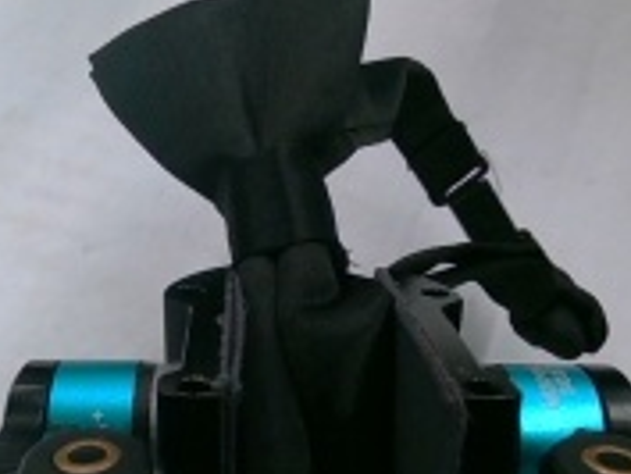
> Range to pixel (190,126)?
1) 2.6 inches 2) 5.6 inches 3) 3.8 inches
3
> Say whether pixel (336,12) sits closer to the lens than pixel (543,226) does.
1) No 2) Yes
2
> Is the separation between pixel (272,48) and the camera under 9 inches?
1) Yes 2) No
1
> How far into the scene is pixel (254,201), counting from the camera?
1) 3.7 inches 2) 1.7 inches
1
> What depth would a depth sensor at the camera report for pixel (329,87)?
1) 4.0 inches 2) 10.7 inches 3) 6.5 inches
1
